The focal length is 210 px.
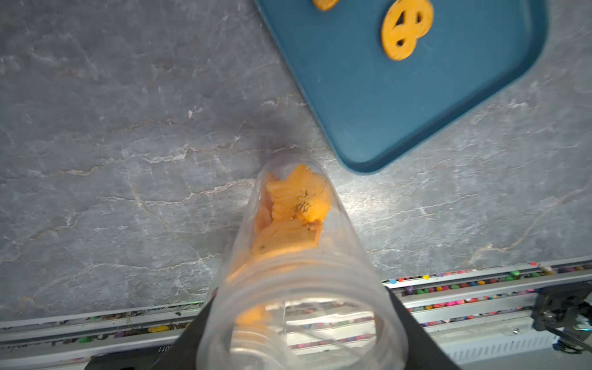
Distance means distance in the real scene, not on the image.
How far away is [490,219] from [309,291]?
0.296 metres

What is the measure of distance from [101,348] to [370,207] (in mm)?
344

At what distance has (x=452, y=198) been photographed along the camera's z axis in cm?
23.7

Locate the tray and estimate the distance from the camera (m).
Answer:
[367, 112], 0.196 m

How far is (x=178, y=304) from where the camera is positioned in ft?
0.774

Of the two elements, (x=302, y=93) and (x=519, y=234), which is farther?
(x=519, y=234)

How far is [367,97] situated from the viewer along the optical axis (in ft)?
0.632

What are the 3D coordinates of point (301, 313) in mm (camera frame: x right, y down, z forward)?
(1, 44, 75)

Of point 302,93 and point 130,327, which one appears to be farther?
point 130,327

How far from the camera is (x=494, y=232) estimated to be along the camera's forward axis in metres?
0.259

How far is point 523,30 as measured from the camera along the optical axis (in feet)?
0.633

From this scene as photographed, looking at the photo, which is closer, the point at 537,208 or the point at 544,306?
the point at 537,208

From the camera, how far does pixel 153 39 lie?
0.538ft

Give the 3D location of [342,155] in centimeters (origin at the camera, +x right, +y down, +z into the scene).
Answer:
(4.3, -2.5, 20.5)

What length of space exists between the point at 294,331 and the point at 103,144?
0.704 ft

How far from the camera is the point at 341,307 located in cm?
7.2

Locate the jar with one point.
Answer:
[340, 224]

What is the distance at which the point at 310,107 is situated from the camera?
0.600 feet

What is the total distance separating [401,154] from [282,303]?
0.184m
